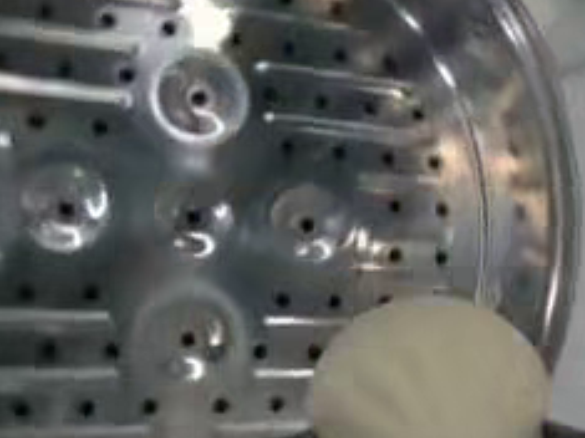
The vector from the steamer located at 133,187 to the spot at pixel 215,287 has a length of 5.4 centimetres.
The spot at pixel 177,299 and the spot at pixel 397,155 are 12.3 centimetres apart.
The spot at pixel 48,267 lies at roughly 34.3 centimetres from the camera.
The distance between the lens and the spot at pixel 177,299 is 35.4 centimetres.
